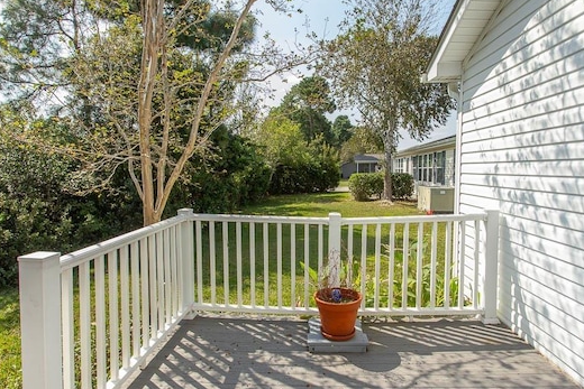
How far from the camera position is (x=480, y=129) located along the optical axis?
406cm

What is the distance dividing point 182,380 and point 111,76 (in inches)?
105

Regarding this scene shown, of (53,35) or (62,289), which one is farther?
(53,35)

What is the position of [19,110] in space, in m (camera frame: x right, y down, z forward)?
(-3.49, -1.08, 5.32)

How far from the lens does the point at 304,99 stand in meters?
4.33

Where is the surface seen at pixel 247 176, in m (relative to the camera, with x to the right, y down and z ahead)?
(-1.32, -0.53, 12.22)

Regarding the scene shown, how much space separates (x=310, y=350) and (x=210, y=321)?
1.08 metres

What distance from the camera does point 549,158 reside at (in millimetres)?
2851

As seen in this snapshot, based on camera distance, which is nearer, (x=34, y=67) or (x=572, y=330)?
(x=572, y=330)

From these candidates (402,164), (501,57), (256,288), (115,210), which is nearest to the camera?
(501,57)

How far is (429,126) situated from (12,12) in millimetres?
12823

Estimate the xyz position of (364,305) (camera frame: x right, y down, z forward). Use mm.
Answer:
(653, 1001, 3627)

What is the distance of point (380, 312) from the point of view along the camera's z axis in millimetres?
3584

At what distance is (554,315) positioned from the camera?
278cm

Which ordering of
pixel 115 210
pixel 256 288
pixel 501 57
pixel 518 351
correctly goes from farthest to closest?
pixel 115 210, pixel 256 288, pixel 501 57, pixel 518 351

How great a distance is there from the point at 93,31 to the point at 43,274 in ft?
9.80

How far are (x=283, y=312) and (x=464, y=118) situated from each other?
2885mm

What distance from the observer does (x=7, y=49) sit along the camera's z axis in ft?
10.5

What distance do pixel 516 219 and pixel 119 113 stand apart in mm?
3752

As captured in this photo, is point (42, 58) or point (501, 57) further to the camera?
point (42, 58)

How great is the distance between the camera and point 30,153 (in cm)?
638

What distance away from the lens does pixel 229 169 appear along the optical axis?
8395mm

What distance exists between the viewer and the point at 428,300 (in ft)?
13.5
